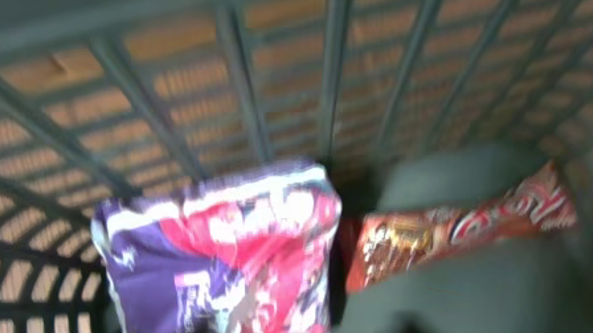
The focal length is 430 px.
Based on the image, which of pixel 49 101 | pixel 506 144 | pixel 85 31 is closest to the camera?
pixel 85 31

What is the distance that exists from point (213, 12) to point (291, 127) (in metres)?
0.090

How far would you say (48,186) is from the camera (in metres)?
0.189

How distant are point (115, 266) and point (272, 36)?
0.134 m

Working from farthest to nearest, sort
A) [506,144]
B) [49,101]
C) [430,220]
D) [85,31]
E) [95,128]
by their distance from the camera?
[506,144]
[430,220]
[95,128]
[49,101]
[85,31]

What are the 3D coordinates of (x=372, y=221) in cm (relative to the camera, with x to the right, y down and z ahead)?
(5.4, 3.9, 30.1)

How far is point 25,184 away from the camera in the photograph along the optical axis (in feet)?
0.589

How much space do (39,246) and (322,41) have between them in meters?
0.182

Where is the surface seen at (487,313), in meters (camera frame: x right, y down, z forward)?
(0.138, 0.107, 0.303)

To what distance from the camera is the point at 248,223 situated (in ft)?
0.704

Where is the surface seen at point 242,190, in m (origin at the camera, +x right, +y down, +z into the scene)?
(-0.028, 0.013, 0.223)

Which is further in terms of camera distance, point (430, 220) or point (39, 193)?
point (430, 220)

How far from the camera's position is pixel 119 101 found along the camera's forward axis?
0.148m

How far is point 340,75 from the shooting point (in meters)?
0.180

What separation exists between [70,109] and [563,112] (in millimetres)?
299

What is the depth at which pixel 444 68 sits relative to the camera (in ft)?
0.665

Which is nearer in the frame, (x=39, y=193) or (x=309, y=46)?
(x=309, y=46)

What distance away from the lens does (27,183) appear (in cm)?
17.9

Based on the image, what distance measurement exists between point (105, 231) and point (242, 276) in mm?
70

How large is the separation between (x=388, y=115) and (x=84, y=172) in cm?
15.1

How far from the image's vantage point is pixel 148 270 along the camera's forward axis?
20.6cm

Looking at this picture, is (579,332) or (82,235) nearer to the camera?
(82,235)

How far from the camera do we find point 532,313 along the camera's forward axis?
11.96 inches
